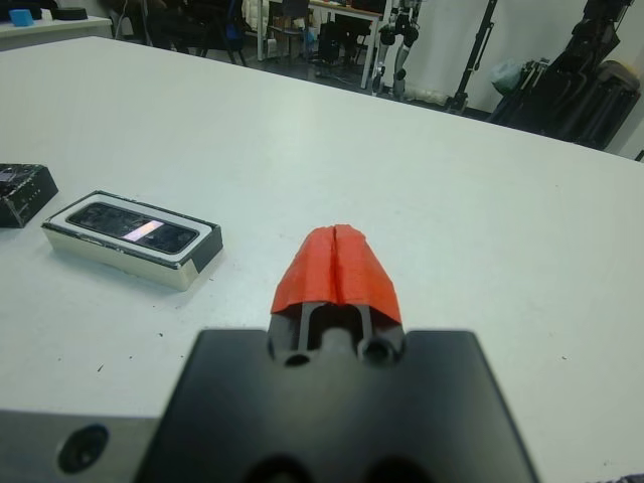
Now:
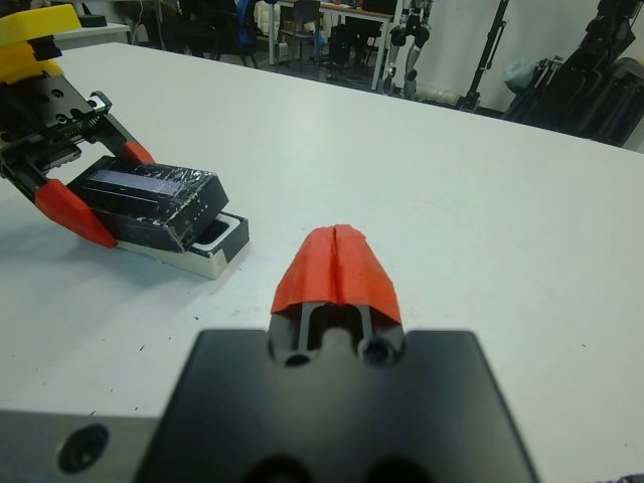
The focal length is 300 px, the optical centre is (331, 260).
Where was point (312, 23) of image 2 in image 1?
[301, 20]
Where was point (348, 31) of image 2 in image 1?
[338, 29]
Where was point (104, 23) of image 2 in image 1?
[84, 16]
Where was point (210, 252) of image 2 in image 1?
[178, 263]
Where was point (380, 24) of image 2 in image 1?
[370, 22]
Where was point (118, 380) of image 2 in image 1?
[73, 404]
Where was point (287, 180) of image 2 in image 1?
[266, 183]
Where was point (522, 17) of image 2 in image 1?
[510, 19]
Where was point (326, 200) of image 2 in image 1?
[306, 205]
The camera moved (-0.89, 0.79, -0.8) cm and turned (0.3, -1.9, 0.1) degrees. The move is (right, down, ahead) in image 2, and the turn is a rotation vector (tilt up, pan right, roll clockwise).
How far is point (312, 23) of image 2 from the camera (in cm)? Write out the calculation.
Same point in image 1: (301, 20)
Lens distortion: small
With the camera's turn undone = (301, 20) rotated by (-0.3, 1.9, -0.1) degrees = (311, 23)
Parallax in x = 311 - 312 = -1 px, too small to triangulate
Depth by eye ≈ 317.6 cm
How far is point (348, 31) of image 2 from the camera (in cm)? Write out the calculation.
Same point in image 1: (338, 29)
Lens distortion: small
With the camera's turn undone = (338, 29) rotated by (-0.3, 1.9, -0.1) degrees = (348, 31)
Parallax in x = 348 - 348 = 0 px, too small to triangulate
Depth by eye ≈ 306.7 cm
